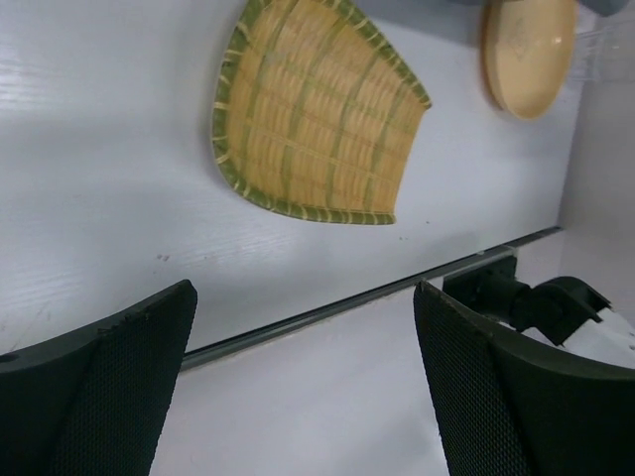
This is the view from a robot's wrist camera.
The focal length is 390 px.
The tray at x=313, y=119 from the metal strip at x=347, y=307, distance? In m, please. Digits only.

0.196

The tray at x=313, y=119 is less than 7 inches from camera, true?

nope

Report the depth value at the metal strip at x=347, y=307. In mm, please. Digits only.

411

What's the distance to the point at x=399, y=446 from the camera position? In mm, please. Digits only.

550

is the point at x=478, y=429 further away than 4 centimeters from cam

yep

